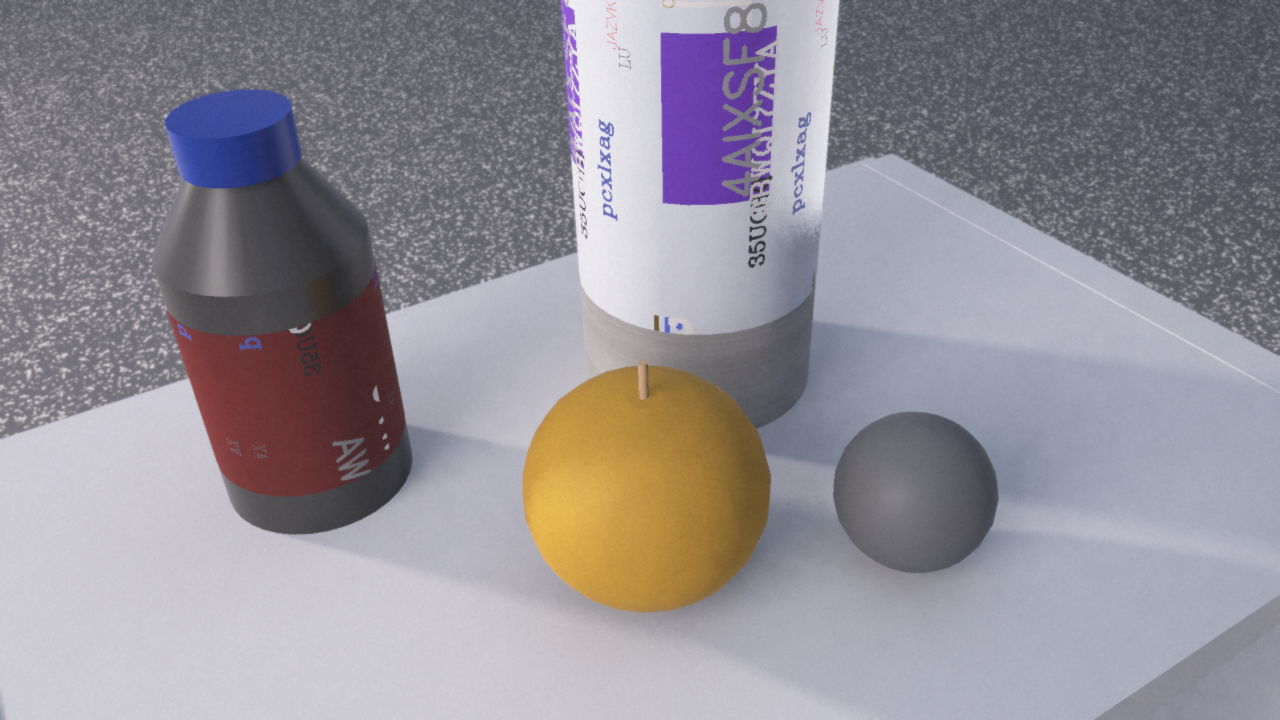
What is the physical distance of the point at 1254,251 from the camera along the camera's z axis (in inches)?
63.72

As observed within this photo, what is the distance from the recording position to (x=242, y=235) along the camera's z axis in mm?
268

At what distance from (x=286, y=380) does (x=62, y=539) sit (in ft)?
0.309

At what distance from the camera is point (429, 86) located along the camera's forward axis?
2.217 m

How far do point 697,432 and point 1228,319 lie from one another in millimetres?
1446

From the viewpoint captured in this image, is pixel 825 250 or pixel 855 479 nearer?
pixel 855 479

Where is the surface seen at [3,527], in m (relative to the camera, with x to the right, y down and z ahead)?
(-0.187, 0.049, 0.322)

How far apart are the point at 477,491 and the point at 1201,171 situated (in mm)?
1830

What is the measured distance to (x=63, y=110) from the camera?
2163mm

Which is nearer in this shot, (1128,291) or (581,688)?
(581,688)

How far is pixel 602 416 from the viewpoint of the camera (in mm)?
265

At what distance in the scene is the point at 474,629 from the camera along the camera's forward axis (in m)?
0.287

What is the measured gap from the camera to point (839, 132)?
199.0 cm

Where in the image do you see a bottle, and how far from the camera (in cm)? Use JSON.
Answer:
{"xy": [279, 320], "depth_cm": 27.5}

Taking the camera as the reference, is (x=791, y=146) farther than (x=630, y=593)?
Yes

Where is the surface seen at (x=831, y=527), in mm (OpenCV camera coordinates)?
(55, 48, 314)

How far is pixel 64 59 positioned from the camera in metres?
2.395

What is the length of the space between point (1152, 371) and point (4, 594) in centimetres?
35.8
